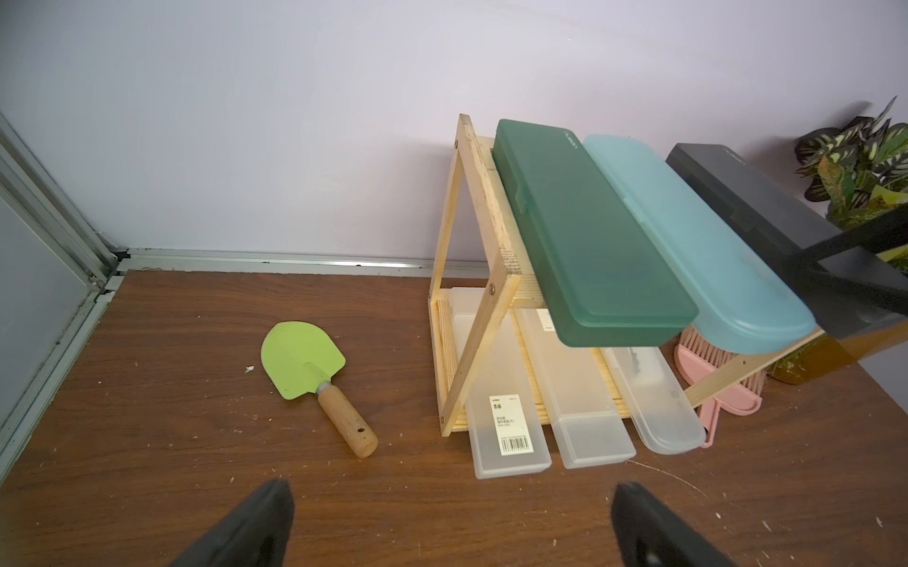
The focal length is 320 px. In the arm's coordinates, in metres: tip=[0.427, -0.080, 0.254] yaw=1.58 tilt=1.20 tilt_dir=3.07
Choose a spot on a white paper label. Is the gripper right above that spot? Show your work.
White paper label: at (511, 425)
Going straight down, the gripper lands at: (399, 562)
Offset right in the picture ≈ 0.093 m
Offset up in the picture ≈ 0.096 m
Picture right, in the arm's axes = (cos(yaw), sin(yaw)) = (cos(1.58), sin(1.58)) = (-0.009, 1.000)
Picture up, in the arm's axes = (-sin(yaw), cos(yaw)) = (-1.000, -0.009)
Move = offset right * picture right + offset up * picture up = 0.093 * (-0.009, 1.000) + 0.096 * (-1.000, -0.009) = (-0.097, 0.092) m
New position = tip + move = (0.427, -0.080) + (-0.097, 0.092) = (0.330, 0.012) m
Distance to move = sqrt((-0.097)^2 + 0.092^2) = 0.134 m
Lined up (within 0.02 m)? 0.134 >= 0.02, so no
